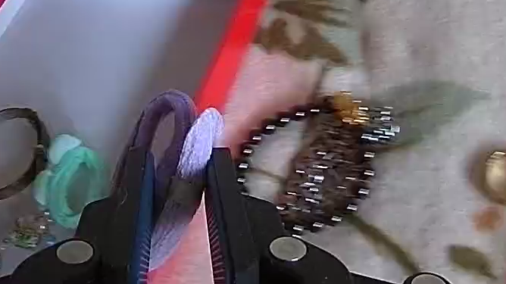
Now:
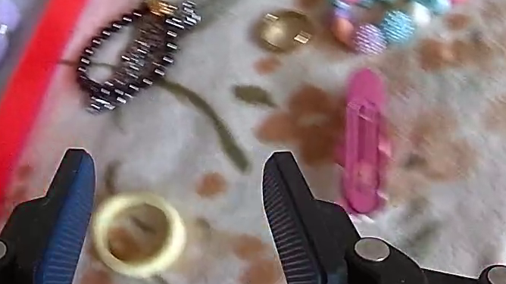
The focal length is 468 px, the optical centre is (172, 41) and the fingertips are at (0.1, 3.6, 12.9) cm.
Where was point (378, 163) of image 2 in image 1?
out of view
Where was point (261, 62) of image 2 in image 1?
[481, 214]
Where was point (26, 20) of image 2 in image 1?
[151, 77]
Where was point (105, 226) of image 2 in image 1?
out of view
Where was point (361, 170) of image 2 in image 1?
out of view
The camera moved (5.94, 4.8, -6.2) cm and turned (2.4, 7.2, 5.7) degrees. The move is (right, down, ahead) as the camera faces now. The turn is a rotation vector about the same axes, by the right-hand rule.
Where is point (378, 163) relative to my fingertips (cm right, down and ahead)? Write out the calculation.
In image 1: out of view, so can't triangulate
Depth ≈ 14.2 cm
Right of the camera ≈ 6.9 cm
Down from the camera ≈ 4.1 cm
From the fingertips = (right, down, depth) − fingertips = (6.9, 4.1, 14.2) − (0.1, 3.6, 12.9) = (6.8, 0.5, 1.3) cm
Is that point where the fingertips would close? no
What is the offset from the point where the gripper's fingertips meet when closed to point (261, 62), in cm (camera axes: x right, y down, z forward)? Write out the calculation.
In image 1: (481, 214)
Lens distortion: too large to triangulate
Depth ≈ 20.3 cm
Right of the camera = (x − centre x) × depth ÷ focal length = (261 − 172) × 20.3 ÷ 468 = 3.9 cm
Down from the camera = (y − centre y) × depth ÷ focal length = (62 − 41) × 20.3 ÷ 468 = 0.9 cm
From the fingertips = (right, down, depth) − fingertips = (3.9, 0.9, 20.3) − (0.1, 3.6, 12.9) = (3.8, -2.7, 7.4) cm
Is that point where the fingertips would close? no
